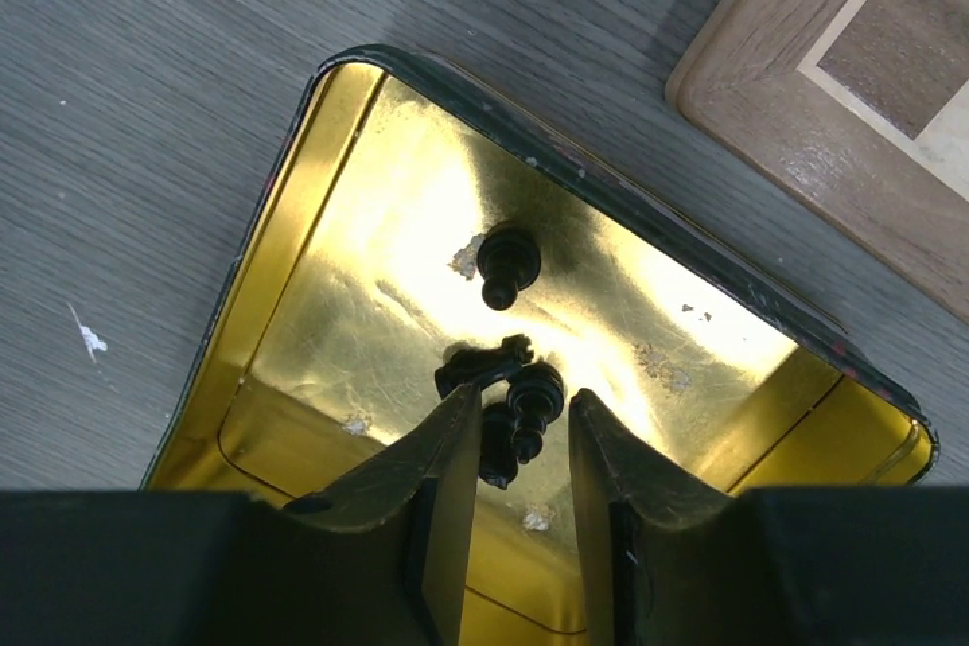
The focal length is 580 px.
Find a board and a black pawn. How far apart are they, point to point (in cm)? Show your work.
Board: pixel (918, 108), depth ≈ 13.5 cm
Black pawn: pixel (509, 252), depth ≈ 17.1 cm
Gap in the image plane ≈ 10.1 cm
Depth gap = 17.1 - 13.5 = 3.6 cm
Total distance = √(gap in the image plane² + depth gap²) = √(10.1² + 3.6²) = 10.7 cm
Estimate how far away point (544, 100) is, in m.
0.17
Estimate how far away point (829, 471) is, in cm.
17.0
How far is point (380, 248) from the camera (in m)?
0.18
